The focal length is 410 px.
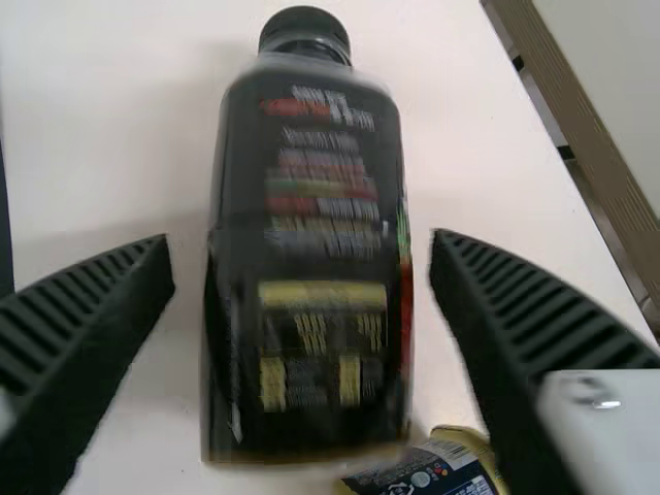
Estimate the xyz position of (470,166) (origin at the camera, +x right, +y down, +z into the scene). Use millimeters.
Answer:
(82, -47, 236)

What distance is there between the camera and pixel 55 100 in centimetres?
18.4

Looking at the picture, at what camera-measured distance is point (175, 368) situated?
0.160 meters

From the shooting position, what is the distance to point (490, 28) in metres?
0.285

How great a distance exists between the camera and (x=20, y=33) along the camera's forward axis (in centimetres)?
19.0

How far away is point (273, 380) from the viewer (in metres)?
0.086

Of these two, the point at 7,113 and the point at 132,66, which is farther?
the point at 132,66

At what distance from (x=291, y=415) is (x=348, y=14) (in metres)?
0.248

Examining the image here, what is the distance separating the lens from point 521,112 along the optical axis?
0.866 feet

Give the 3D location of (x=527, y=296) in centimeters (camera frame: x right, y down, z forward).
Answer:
(4.2, 1.0, 8.6)

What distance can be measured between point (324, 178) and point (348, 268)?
22 millimetres

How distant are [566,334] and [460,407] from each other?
0.125 meters

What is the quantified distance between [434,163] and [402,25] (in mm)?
104

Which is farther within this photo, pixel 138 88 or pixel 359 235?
pixel 138 88

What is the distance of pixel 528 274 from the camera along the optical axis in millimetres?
91

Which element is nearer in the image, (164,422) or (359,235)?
(359,235)

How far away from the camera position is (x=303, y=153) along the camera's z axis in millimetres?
98
